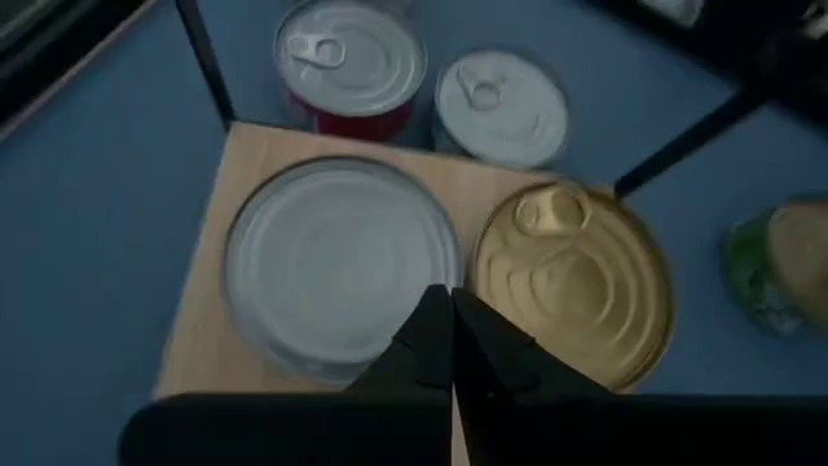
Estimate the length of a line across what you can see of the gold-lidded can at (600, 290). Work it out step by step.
Physical size ≈ 9.2 cm
Edges: (497, 208), (667, 344)
Size in pixels = √((667 - 497)² + (344 - 208)²) = 218 px
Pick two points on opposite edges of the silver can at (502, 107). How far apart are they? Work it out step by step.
Physical size ≈ 8.2 cm
Edges: (436, 94), (570, 121)
Size in pixels = √((570 - 436)² + (121 - 94)²) = 137 px
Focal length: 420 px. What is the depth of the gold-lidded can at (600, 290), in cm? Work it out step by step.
Distance from the camera = focal length × physical size / size in pixels = 420 × 9.2 / 218 = 17.7 cm
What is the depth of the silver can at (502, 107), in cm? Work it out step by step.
Distance from the camera = focal length × physical size / size in pixels = 420 × 8.2 / 137 = 25.1 cm
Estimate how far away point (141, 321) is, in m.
0.207
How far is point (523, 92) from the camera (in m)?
0.254
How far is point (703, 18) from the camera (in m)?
0.310
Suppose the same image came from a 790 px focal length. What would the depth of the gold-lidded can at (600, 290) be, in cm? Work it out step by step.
Distance from the camera = focal length × physical size / size in pixels = 790 × 9.2 / 218 = 33.3 cm
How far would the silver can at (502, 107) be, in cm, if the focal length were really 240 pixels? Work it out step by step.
Distance from the camera = focal length × physical size / size in pixels = 240 × 8.2 / 137 = 14.4 cm
